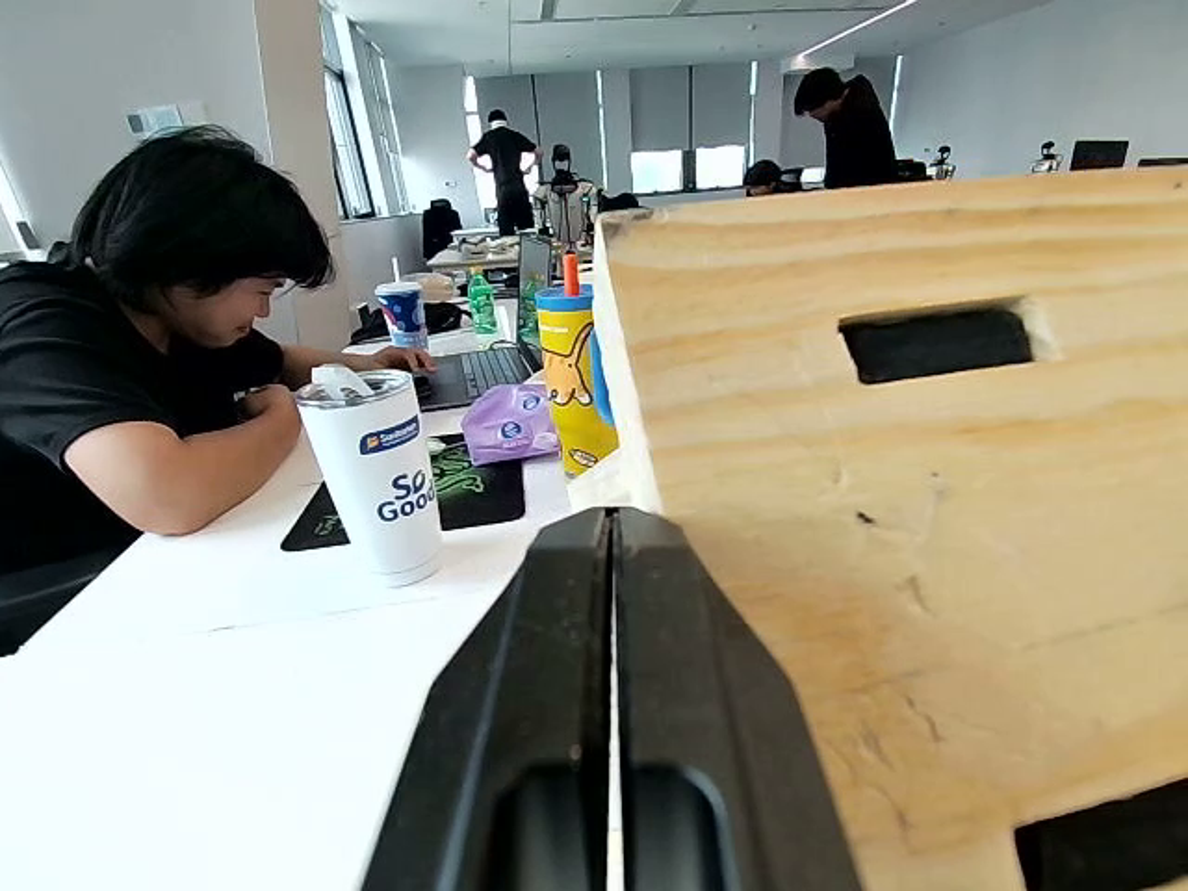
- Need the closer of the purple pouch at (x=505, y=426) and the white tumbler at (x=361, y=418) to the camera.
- The white tumbler
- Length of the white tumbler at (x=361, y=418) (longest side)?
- 0.183 m
